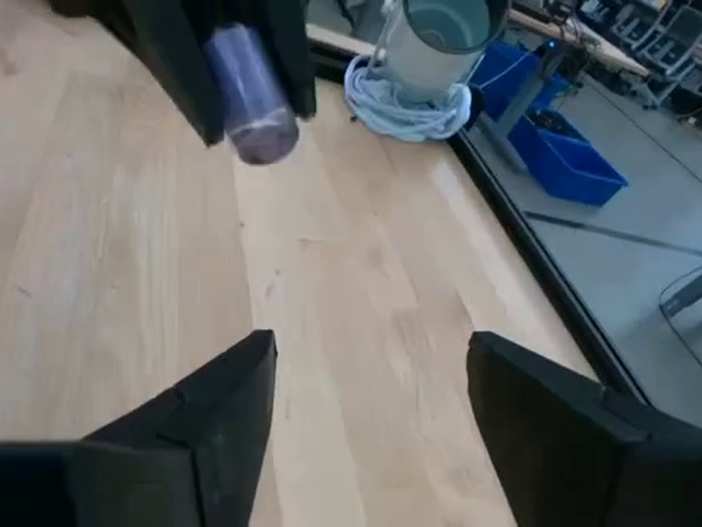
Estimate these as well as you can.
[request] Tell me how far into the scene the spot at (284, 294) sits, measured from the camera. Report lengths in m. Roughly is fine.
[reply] about 0.33 metres
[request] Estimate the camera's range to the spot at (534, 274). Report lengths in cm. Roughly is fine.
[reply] about 49 centimetres
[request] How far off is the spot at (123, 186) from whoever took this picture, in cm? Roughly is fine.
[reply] about 34 centimetres
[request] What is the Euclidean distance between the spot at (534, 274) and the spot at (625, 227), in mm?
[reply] about 2995 millimetres
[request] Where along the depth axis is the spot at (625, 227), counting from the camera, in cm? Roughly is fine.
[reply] about 306 centimetres
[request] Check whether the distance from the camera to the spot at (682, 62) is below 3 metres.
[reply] no
